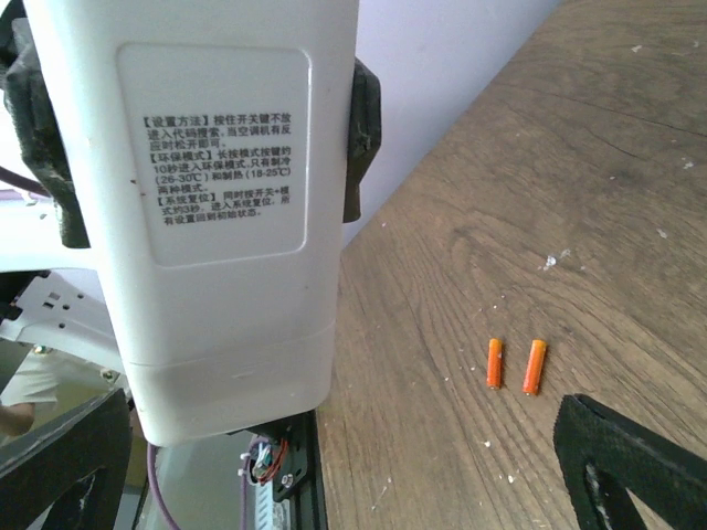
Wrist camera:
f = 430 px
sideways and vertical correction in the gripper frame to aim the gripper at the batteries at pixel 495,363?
116 millimeters right, 156 millimeters down
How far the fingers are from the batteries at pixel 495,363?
Around 294 millimeters
